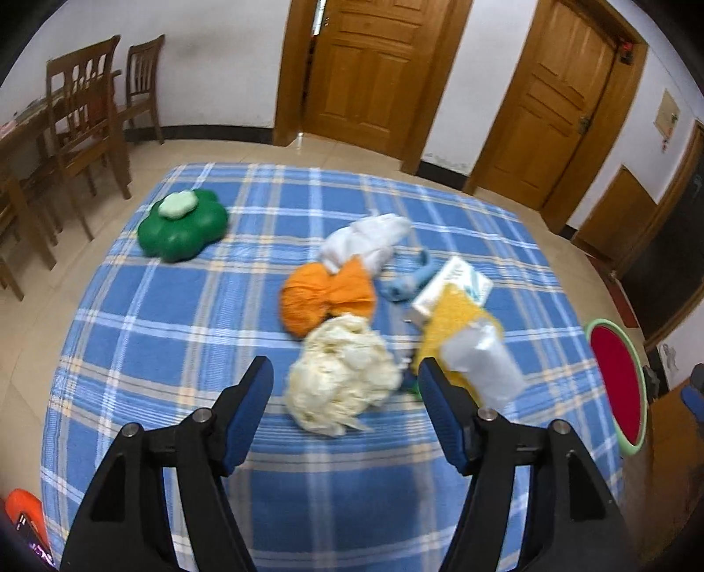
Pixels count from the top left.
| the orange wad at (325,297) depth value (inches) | 7.3 |
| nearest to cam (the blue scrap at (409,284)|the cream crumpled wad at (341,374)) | cream crumpled wad |
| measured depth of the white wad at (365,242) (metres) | 0.204 |
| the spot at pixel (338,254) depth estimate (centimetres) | 21.3 |
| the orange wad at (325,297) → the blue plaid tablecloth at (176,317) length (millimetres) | 118 |
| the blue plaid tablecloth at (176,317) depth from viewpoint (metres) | 0.177 |
